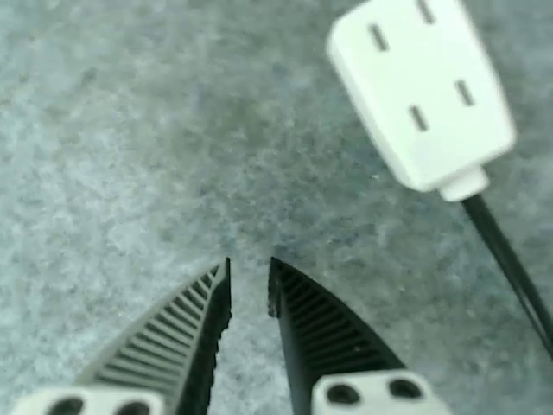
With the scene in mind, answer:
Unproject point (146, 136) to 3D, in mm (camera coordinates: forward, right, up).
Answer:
(120, -40, 22)

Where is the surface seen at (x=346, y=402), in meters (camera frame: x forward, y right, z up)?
(0.072, 0.013, -0.036)

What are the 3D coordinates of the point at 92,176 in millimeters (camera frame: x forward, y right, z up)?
(124, -58, 10)

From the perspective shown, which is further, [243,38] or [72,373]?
[72,373]

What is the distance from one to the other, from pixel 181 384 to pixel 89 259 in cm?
7.0

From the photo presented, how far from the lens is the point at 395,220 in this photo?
12.1 cm

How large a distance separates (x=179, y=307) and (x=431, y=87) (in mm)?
82

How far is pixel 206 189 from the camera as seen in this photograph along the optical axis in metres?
0.123

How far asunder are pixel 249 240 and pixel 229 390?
5.5 centimetres

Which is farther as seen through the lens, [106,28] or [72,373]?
[72,373]

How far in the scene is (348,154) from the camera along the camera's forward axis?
0.386 ft

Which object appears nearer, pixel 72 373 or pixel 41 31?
pixel 41 31

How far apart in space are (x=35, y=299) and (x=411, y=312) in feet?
0.417

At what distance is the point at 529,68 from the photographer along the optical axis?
0.361ft

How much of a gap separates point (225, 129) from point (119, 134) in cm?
3.3

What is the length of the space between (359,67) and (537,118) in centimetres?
5.9

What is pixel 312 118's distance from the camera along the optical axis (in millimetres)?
116

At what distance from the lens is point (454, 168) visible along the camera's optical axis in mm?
96

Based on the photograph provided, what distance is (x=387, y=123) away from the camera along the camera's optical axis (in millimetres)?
95

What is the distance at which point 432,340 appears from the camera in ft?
0.422

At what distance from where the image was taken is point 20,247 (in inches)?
5.15
